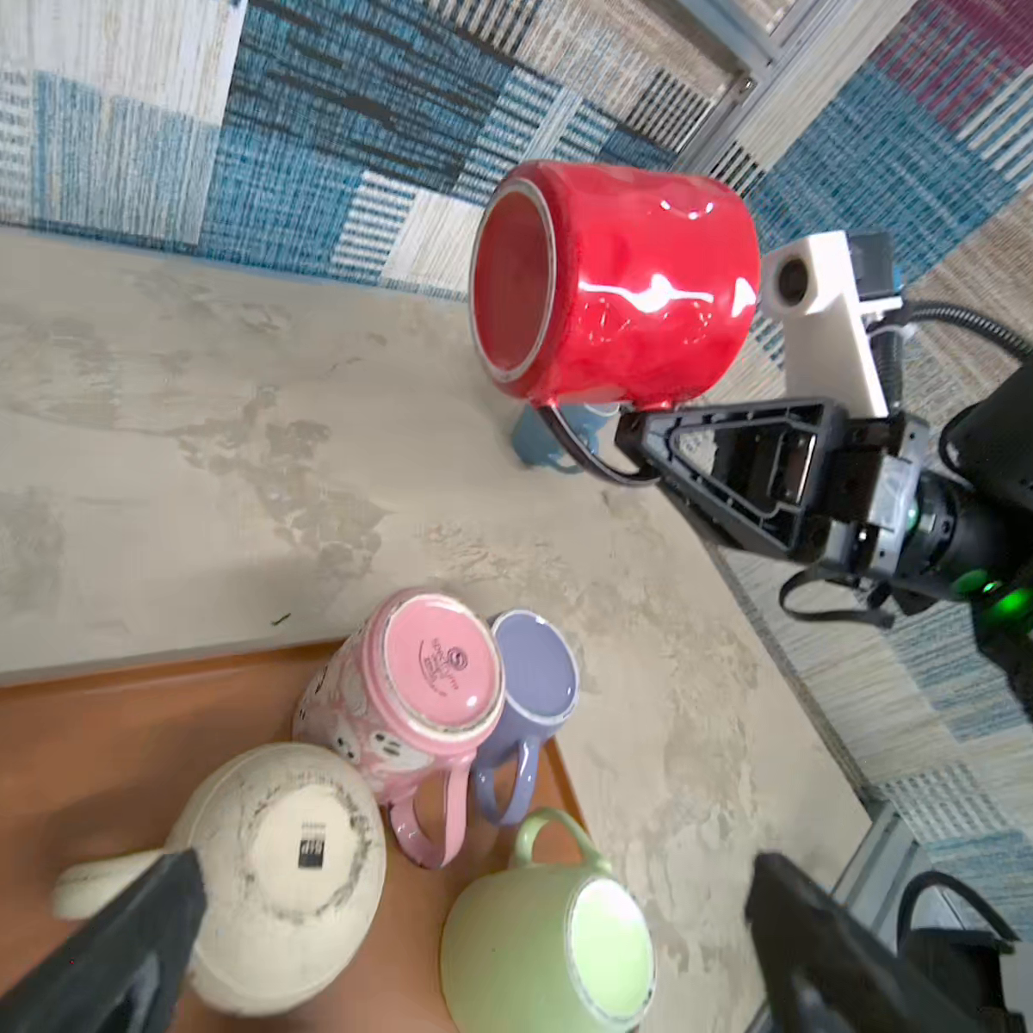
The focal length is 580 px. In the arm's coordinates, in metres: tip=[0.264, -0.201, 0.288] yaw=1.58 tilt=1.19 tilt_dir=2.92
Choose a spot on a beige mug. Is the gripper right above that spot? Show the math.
Beige mug: at (289, 859)
Where the gripper would land: (187, 934)
Offset right in the picture: about 0.020 m
Offset up in the picture: about 0.021 m
Picture right, in the arm's axes = (cos(yaw), sin(yaw)) = (cos(1.58), sin(1.58)) = (-0.009, 1.000)
Picture up, in the arm's axes = (-sin(yaw), cos(yaw)) = (-1.000, -0.009)
Move = offset right * picture right + offset up * picture up = 0.020 * (-0.009, 1.000) + 0.021 * (-1.000, -0.009) = (-0.021, 0.020) m
Goal = tip + move = (0.264, -0.201) + (-0.021, 0.020) = (0.243, -0.181) m
Distance to move = sqrt((-0.021)^2 + 0.020^2) = 0.029 m
Lined up (within 0.02 m)? 0.029 >= 0.02, so no
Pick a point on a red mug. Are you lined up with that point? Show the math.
Red mug: at (621, 287)
Where the gripper would land: (187, 934)
Offset right in the picture: about 0.048 m
Offset up in the picture: about 0.156 m
Picture right, in the arm's axes = (cos(yaw), sin(yaw)) = (cos(1.58), sin(1.58)) = (-0.009, 1.000)
Picture up, in the arm's axes = (-sin(yaw), cos(yaw)) = (-1.000, -0.009)
Move = offset right * picture right + offset up * picture up = 0.048 * (-0.009, 1.000) + 0.156 * (-1.000, -0.009) = (-0.156, 0.047) m
Goal = tip + move = (0.264, -0.201) + (-0.156, 0.047) = (0.108, -0.154) m
Distance to move = sqrt((-0.156)^2 + 0.047^2) = 0.163 m
Lined up (within 0.02 m)? 0.163 >= 0.02, so no
